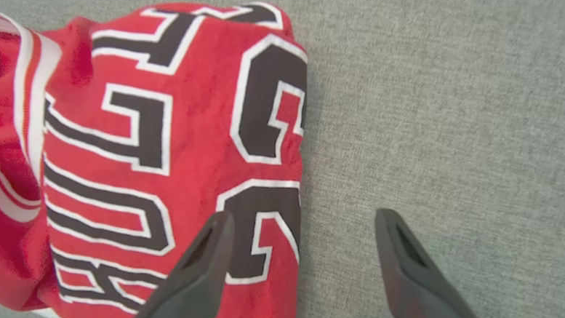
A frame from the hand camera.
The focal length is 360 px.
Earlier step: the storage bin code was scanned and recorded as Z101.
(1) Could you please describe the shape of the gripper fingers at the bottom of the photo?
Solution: The fingers are tapered, narrowing towards rounded tips.
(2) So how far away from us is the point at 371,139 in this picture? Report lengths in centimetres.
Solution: 15.4
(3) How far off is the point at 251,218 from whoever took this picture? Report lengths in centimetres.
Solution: 14.4
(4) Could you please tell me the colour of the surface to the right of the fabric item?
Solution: Grey
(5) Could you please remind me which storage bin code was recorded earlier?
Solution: The storage bin code recorded earlier was Z101.
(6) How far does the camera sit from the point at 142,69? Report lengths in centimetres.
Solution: 13.8
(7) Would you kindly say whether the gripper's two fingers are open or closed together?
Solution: The gripper's fingers are open, with a gap between them.
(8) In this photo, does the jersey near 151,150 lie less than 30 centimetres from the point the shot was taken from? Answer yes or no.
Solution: Yes.
